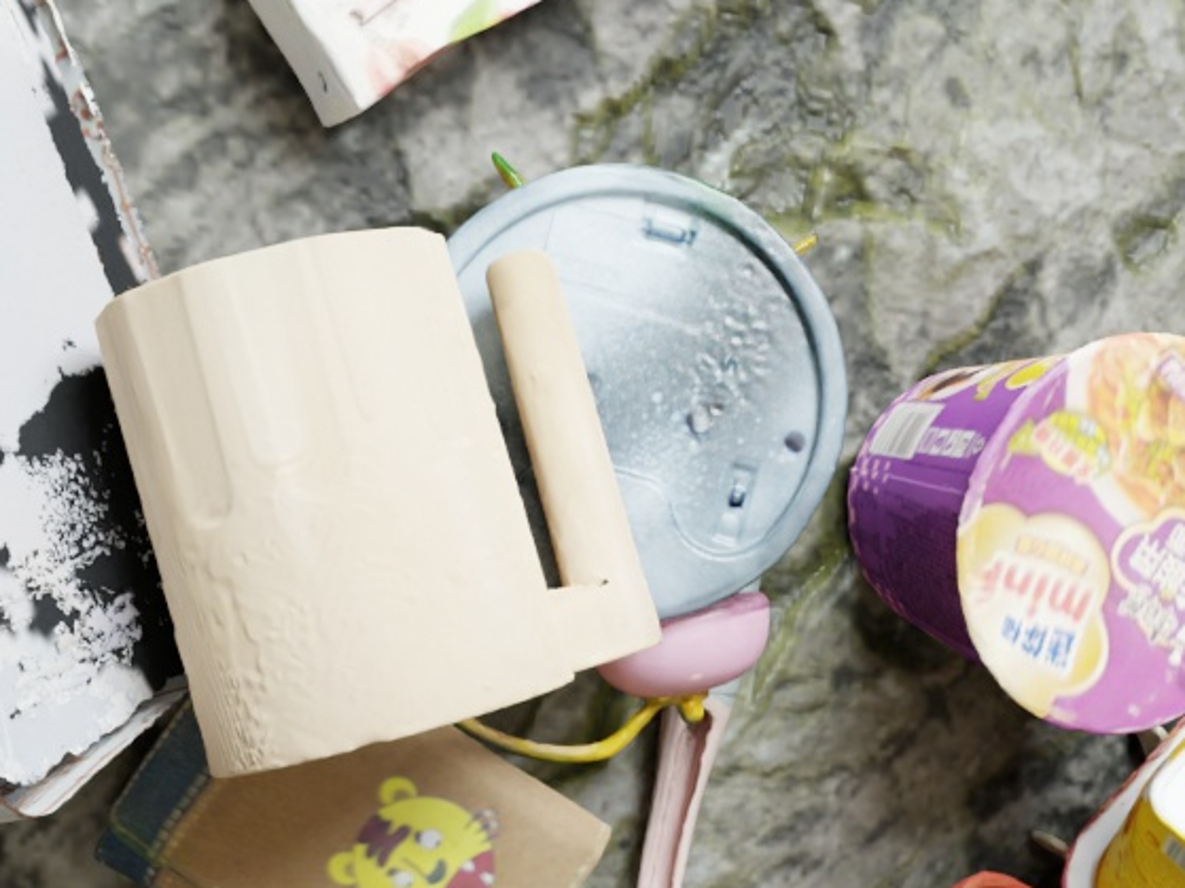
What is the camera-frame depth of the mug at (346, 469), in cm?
44.6
